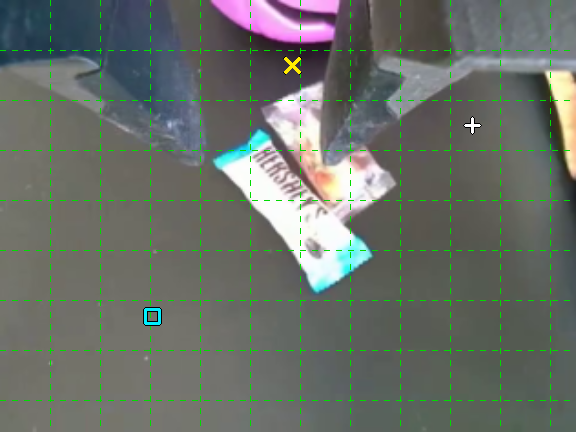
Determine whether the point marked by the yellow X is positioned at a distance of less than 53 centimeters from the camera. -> Yep.
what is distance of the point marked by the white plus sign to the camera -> ~21.2 centimeters.
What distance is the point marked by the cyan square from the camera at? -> ~20.8 centimeters.
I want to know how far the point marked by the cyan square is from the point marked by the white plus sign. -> ~20.2 centimeters.
